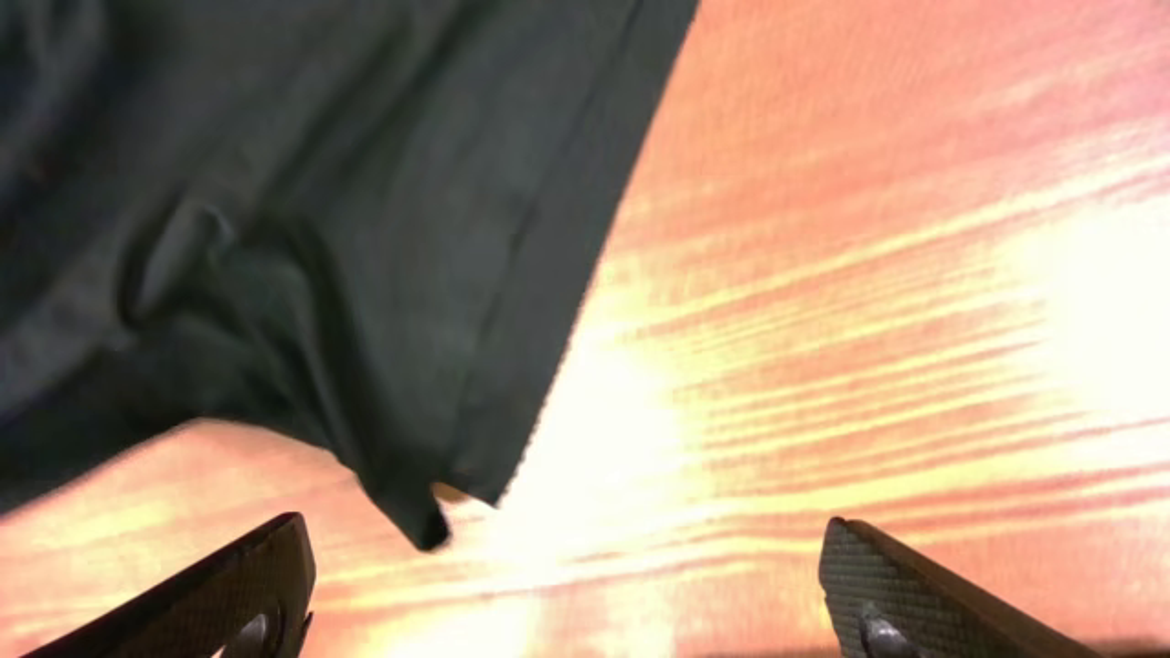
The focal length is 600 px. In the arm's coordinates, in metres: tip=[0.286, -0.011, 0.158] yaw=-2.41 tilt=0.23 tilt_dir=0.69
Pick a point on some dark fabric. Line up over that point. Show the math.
Dark fabric: at (315, 176)
Going straight down, the gripper lands at: (674, 249)
Gap right in the image ≈ -0.167 m
Gap up in the image ≈ 0.022 m
Image right, in the arm's axes = (cos(yaw), sin(yaw)) = (cos(-2.41), sin(-2.41)) = (-0.744, -0.668)
Image up, in the arm's axes = (-sin(yaw), cos(yaw)) = (0.668, -0.744)
Move = gap right × image right + gap up × image up = -0.167 × (-0.744, -0.668) + 0.022 × (0.668, -0.744) = (0.139, 0.095) m
New position = tip + move = (0.286, -0.011) + (0.139, 0.095) = (0.425, 0.084) m
Length of the move = √(0.139² + 0.095²) = 0.168 m
Lined up to begin with (within 0.02 m)? 0.168 ≥ 0.02, so no
